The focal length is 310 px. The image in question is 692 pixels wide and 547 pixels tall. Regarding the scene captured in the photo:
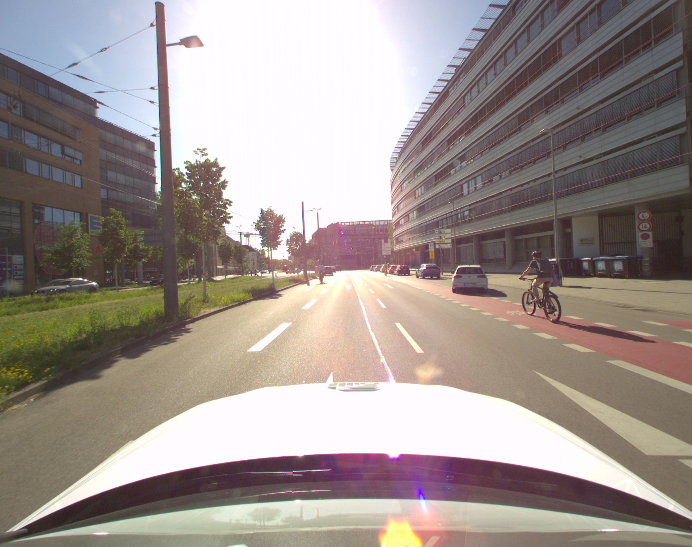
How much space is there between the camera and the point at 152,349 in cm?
615

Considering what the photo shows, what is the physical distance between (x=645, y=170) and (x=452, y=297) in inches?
549

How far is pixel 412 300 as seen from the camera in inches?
521

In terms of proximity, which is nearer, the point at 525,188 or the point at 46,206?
the point at 525,188

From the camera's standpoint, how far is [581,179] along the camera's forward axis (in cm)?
2093

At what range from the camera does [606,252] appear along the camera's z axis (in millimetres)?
22690

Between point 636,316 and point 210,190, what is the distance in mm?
14660

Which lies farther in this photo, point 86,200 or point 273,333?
point 86,200

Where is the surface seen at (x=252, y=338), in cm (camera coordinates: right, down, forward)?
(-207, 140, 697)

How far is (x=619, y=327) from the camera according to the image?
7038mm

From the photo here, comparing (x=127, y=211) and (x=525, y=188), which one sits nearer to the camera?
(x=525, y=188)

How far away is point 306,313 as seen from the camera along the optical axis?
10.4 m

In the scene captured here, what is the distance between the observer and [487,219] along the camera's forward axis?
32.0m

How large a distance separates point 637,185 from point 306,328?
20812 millimetres

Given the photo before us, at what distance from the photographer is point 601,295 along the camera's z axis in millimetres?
12738

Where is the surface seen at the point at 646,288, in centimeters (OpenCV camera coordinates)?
(1280, 62, 1323)

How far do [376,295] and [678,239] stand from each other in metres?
22.6

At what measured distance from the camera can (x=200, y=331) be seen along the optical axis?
7847mm

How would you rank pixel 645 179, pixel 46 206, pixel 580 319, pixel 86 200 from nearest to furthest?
1. pixel 580 319
2. pixel 645 179
3. pixel 46 206
4. pixel 86 200

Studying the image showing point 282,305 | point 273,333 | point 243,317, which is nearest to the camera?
point 273,333

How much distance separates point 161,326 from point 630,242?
29.0 meters

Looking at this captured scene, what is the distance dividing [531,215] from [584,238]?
13.4 ft

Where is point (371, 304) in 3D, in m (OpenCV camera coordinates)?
(1.01, 1.20, 12.11)
